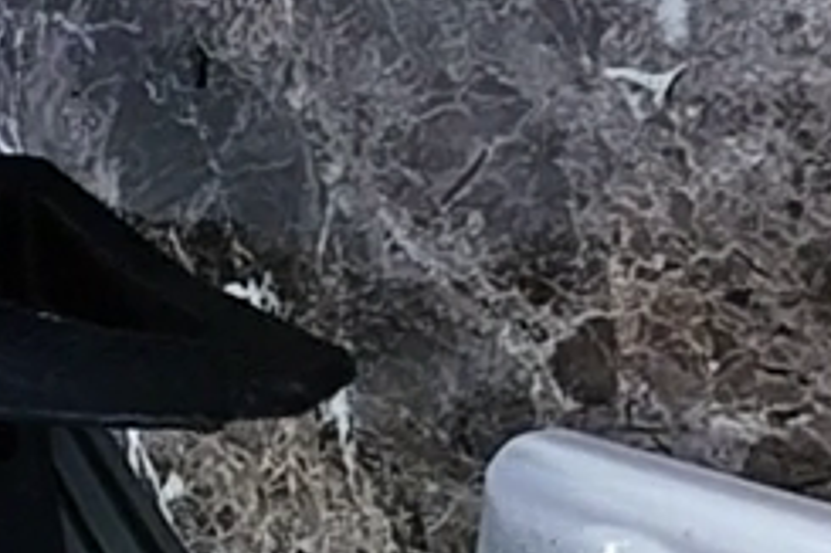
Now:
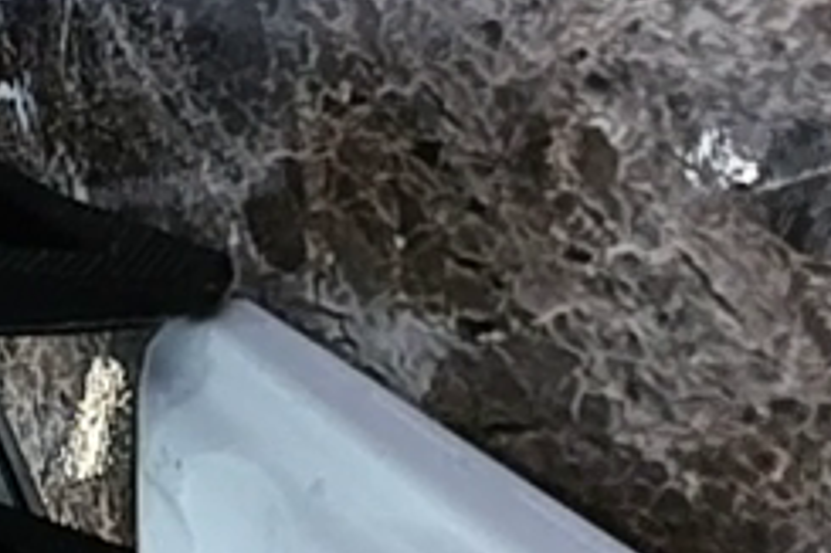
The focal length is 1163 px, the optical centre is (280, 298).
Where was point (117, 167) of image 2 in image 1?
[391, 345]
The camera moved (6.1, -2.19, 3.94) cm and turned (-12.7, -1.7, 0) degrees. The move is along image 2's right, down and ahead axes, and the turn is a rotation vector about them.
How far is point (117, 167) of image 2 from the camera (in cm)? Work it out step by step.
Same point in image 1: (391, 345)
Lens distortion: small
Without the rotation = (391, 345) rotated by (12.7, 1.7, 0) degrees = (428, 85)
Parallax in x = 428 − 117 = 311 px
Pixels from centre = 428 − 280 = 148 px
Depth = (focal length × move right − pixels from centre × move ahead) / parallax = (1163 × 6.1 − 148 × 3.94) / 311 = (7094.3 − 583.12) / 311 = 6511.18 / 311 = 20.9 cm
